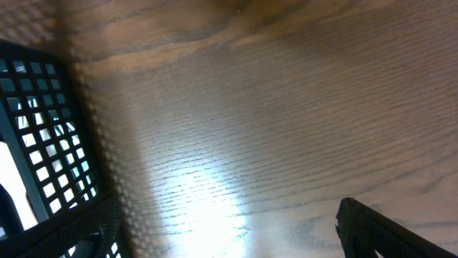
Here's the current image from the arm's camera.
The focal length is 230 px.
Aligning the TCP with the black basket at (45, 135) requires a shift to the left.
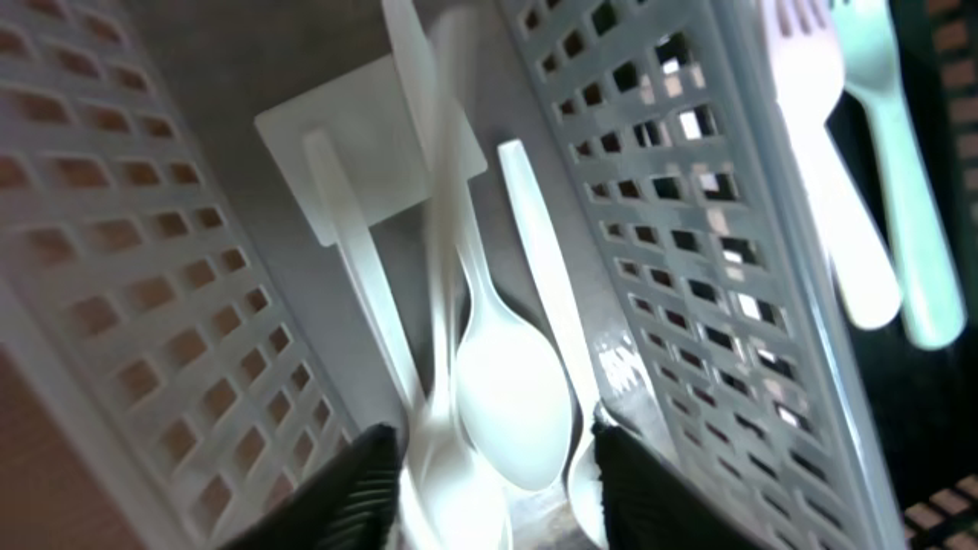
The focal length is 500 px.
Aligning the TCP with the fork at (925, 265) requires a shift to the right.
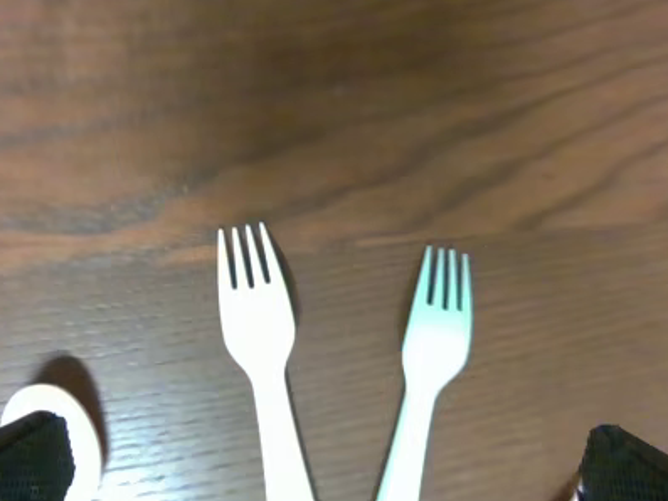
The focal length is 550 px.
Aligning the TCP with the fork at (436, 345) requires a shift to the right.
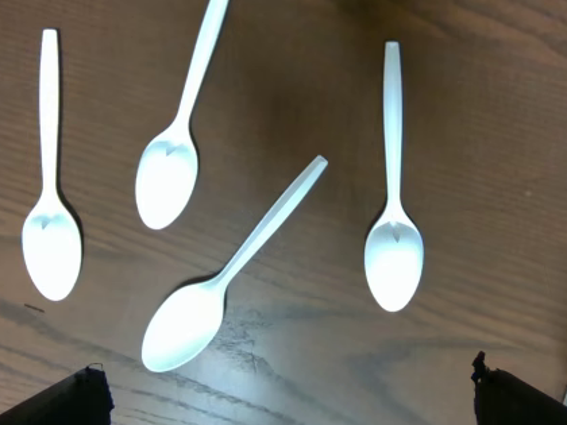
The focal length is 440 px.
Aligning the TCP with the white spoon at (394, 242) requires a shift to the right.
